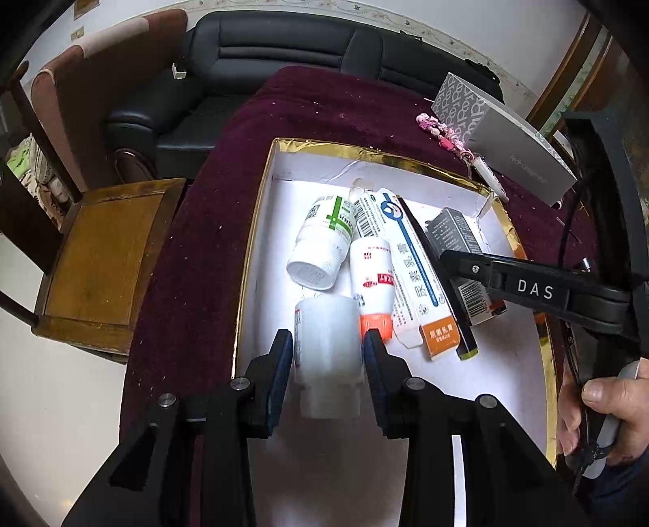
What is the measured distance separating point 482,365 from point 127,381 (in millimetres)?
250

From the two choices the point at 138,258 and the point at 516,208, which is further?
the point at 138,258

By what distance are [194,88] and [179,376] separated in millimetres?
1220

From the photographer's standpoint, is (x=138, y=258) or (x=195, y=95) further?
(x=195, y=95)

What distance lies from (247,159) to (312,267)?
0.443 ft

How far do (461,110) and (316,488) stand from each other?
1.607 feet

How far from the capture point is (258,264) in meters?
0.15

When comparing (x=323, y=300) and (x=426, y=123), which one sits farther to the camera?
(x=426, y=123)

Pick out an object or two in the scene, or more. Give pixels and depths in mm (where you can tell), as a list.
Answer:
- gold-rimmed white box (365,153): 185 mm
- white-and-blue ointment carton (405,268): 161 mm
- wooden chair (101,264)
- orange cap (377,324)
- black sofa (284,49)
- plain white bottle (326,357): 106 mm

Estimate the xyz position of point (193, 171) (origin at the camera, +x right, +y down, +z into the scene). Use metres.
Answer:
(-0.503, -0.393, 0.796)

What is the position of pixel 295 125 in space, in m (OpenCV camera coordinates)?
(-0.033, -0.167, 0.242)

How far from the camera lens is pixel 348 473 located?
0.358ft

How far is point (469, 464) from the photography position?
4.8cm

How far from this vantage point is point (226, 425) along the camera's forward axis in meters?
0.06

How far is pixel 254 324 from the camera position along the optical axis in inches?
5.37

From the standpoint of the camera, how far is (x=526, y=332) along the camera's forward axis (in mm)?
170

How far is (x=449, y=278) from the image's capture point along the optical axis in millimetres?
170

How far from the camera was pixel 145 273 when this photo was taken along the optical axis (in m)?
0.39
